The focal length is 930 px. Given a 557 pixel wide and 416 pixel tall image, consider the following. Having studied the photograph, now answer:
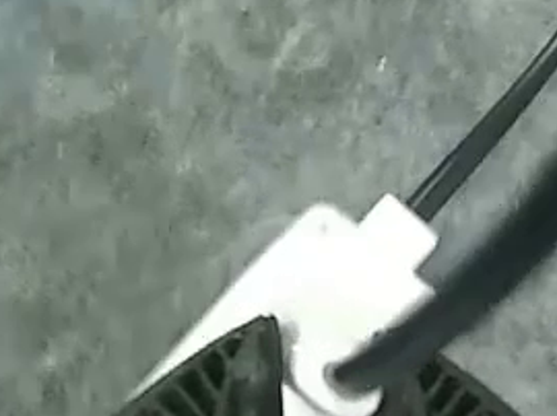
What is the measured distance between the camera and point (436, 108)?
14.9cm

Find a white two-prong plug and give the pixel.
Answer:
(326, 285)

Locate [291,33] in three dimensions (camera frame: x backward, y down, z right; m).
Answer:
(-0.148, -0.028, 0.002)

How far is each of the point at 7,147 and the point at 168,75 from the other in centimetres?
2.8

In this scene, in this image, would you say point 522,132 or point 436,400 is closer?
point 436,400

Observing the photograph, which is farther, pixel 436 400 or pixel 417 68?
pixel 417 68

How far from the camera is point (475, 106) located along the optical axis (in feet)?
0.49

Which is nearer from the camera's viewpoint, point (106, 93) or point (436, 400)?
point (436, 400)

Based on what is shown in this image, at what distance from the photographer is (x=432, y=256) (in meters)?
0.15

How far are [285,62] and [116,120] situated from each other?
0.093 ft

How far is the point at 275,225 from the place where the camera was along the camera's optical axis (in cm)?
15.2

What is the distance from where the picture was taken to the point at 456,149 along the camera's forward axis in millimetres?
150

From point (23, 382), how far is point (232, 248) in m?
0.04

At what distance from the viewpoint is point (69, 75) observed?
0.15 meters

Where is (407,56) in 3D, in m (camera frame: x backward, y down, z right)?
(-0.148, -0.024, 0.021)

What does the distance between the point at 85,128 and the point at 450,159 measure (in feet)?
0.19

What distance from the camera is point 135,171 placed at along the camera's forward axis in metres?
0.15

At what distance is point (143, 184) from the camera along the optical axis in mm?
152
